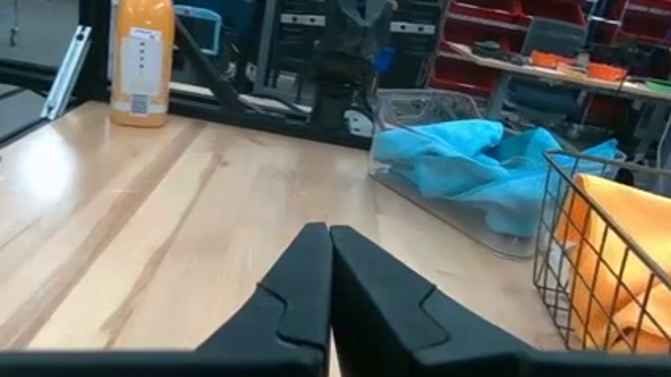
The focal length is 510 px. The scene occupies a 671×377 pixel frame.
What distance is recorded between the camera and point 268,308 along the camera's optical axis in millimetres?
69

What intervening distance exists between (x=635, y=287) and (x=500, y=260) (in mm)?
177

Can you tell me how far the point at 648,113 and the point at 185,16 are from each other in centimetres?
318.3

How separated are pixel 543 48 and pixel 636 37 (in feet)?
2.995

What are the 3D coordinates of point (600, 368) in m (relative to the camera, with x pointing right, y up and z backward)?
(0.018, -0.012, -0.039)

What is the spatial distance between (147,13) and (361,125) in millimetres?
338

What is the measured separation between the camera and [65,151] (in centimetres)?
54.6

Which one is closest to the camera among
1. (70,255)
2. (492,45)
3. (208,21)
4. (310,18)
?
(70,255)

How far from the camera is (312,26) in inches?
23.10

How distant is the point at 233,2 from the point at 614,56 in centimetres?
232.5

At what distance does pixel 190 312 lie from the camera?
0.355 metres

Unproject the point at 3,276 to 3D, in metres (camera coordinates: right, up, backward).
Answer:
(-0.233, -0.062, -0.342)

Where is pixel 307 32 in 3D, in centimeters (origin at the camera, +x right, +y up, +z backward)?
(-3.3, 18.3, -59.4)

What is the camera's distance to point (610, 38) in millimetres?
3861

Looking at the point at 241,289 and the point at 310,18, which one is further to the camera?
the point at 310,18

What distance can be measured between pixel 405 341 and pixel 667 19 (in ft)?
15.036

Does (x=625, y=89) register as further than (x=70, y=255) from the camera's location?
Yes

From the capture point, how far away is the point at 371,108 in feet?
2.529

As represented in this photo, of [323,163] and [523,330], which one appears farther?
[323,163]

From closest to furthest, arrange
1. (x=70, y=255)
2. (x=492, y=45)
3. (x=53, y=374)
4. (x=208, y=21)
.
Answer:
(x=53, y=374) < (x=70, y=255) < (x=208, y=21) < (x=492, y=45)

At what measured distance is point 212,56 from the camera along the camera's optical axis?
2593 mm

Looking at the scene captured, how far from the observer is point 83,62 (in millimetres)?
684

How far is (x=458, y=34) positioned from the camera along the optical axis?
3865 millimetres
